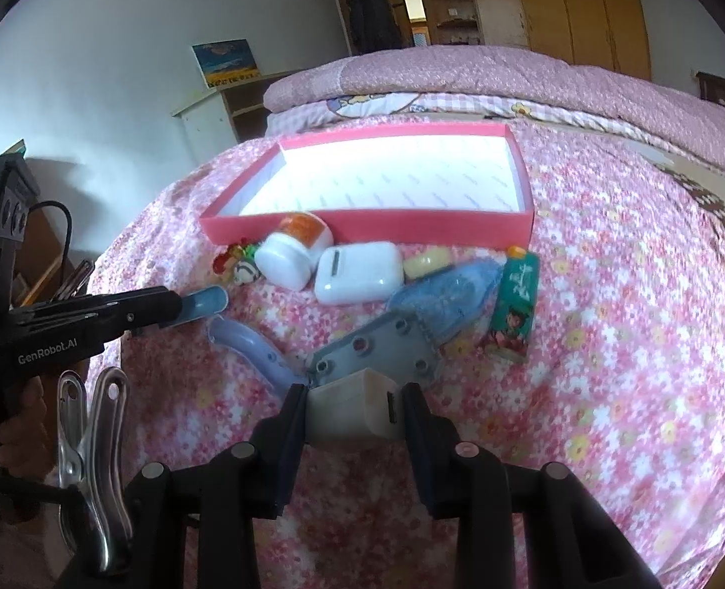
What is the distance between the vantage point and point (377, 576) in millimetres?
86

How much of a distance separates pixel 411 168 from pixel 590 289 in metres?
0.202

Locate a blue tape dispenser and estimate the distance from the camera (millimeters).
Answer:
[447,297], 163 millimeters

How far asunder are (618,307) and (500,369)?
91 millimetres

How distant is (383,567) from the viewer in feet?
0.291

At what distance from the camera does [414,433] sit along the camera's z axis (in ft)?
0.279

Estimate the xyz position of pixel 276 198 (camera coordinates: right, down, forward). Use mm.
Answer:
(-90, -103, 305)

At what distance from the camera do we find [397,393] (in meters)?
0.103

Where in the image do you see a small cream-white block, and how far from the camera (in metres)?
(352,410), 0.093 metres

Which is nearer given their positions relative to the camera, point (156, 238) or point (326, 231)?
point (326, 231)

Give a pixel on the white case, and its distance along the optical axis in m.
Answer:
(360, 273), 0.180 m

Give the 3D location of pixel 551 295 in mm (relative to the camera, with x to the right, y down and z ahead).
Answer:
(115, -1, 162)

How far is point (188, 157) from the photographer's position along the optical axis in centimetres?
137.4

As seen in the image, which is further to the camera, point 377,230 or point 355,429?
point 377,230

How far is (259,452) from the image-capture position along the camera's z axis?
0.070m

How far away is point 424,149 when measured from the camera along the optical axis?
31.0 cm

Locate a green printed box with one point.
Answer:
[512,307]

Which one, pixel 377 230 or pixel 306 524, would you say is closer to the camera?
pixel 306 524

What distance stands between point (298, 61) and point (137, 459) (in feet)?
9.223

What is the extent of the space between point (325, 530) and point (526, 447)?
0.096 meters

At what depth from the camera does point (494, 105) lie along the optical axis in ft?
1.998
